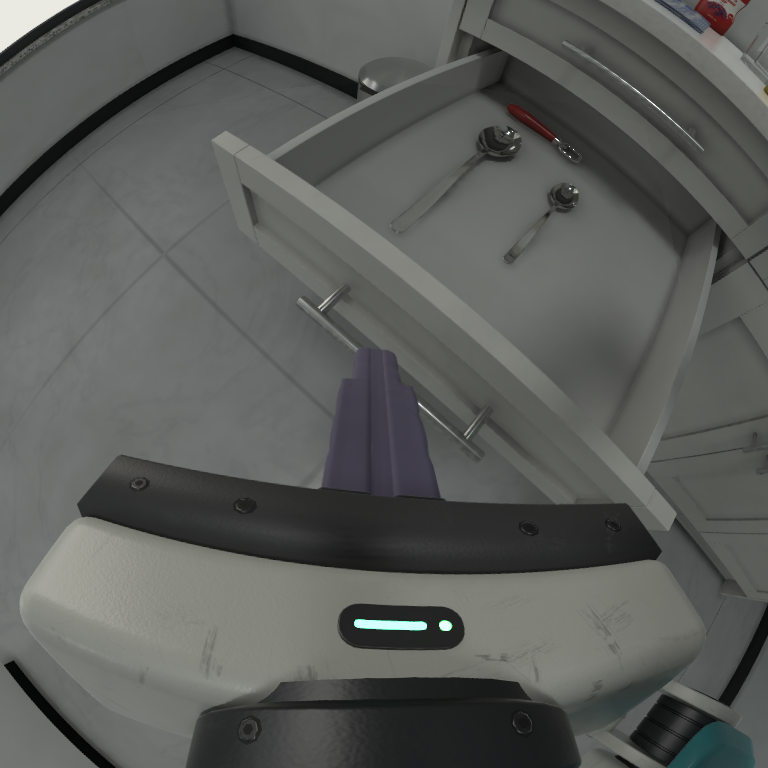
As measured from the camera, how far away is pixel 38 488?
2.577 ft

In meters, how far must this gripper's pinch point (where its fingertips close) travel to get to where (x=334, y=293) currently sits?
0.13

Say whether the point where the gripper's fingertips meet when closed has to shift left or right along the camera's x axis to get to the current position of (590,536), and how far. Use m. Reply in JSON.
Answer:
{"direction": "right", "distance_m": 0.052}

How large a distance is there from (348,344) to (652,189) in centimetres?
57.8

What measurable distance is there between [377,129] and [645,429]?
1.443 ft

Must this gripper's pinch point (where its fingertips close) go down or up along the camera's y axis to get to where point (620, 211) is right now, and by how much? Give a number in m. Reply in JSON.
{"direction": "up", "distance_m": 0.249}

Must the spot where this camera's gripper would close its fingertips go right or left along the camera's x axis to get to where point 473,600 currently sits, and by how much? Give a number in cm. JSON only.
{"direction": "right", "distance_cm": 2.0}

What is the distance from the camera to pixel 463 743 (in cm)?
2.7

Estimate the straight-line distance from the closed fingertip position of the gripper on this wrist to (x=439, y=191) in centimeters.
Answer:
29.7

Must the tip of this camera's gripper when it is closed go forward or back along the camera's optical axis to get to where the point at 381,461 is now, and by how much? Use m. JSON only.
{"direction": "back", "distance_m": 0.098}

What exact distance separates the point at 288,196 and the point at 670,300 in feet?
1.61

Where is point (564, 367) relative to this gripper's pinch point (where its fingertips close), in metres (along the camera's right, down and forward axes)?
(0.196, -0.010, 0.166)

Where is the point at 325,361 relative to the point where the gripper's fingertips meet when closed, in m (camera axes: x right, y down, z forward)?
(-0.146, -0.051, 0.781)

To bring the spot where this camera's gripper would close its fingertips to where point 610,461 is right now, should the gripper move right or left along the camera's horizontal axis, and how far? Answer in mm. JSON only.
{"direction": "right", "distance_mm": 169}

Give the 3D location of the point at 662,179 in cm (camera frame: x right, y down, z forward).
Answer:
(44.8, -32.9, 44.0)

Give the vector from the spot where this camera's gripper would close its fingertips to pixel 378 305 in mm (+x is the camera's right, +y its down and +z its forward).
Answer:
(1, -61, 124)

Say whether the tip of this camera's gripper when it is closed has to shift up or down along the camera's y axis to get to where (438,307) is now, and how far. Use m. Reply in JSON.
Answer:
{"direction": "up", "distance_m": 0.043}

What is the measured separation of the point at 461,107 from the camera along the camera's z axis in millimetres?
467

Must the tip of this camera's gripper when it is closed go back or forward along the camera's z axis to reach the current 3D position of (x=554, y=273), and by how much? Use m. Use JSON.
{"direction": "forward", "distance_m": 0.195}

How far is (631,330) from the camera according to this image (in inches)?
15.78
